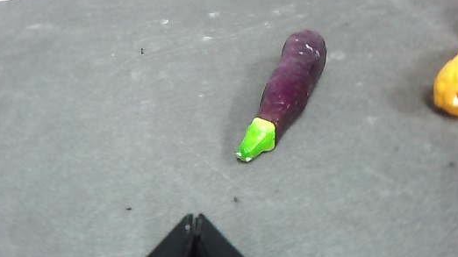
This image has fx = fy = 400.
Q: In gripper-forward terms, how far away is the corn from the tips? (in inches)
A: 7.0 in or so.
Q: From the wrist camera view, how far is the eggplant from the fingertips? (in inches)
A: The fingertips are 8.1 in from the eggplant.
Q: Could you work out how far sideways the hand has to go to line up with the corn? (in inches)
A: 7.5 in right, approximately.
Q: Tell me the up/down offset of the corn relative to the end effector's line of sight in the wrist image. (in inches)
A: Just 0.4 in up.
